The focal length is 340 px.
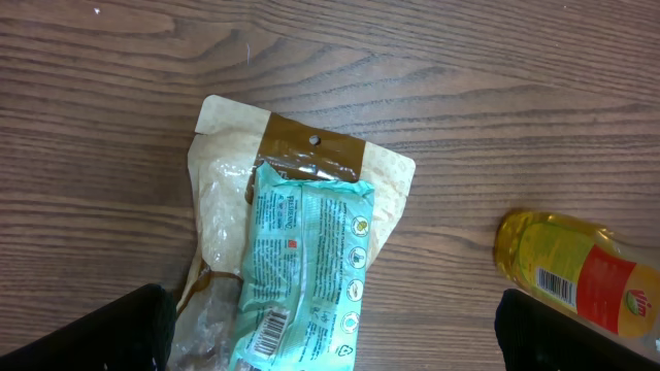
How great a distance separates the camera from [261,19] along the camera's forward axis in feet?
0.72

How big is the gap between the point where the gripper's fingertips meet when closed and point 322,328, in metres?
0.11

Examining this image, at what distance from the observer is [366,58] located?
23.5cm

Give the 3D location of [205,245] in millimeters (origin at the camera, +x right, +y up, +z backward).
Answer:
(-76, -36, -204)

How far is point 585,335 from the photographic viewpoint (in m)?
0.07

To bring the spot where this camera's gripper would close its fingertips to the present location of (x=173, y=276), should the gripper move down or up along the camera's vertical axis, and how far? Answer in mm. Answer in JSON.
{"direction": "down", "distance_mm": 30}

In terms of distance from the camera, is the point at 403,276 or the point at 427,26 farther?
the point at 403,276

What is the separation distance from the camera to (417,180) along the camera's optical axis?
0.833 ft

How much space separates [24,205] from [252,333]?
0.17m

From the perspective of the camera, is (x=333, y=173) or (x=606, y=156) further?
(x=606, y=156)

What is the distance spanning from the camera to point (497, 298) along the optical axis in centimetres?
28.0

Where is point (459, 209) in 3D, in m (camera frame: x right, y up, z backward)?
(0.101, -0.018, -0.263)

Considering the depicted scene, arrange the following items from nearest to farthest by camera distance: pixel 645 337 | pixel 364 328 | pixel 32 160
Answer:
pixel 645 337 → pixel 32 160 → pixel 364 328

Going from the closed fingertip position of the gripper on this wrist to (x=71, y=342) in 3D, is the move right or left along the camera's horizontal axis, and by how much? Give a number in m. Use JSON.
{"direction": "left", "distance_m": 0.048}

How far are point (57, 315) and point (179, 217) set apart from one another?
0.10 m

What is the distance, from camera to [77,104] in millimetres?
209

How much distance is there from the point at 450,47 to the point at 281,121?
0.441ft

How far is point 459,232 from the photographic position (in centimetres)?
26.6

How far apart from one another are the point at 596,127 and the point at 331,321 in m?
0.26

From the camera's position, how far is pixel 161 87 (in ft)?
0.71

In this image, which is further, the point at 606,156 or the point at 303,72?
the point at 606,156

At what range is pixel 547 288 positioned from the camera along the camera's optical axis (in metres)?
0.22

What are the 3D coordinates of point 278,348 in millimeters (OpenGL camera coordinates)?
(-30, -95, -195)

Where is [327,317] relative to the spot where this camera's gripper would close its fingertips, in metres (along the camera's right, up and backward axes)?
(-0.001, -0.043, -0.100)

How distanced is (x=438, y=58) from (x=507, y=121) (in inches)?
2.92

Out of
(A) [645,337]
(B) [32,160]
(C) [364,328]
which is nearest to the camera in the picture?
(A) [645,337]

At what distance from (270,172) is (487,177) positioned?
0.17 metres
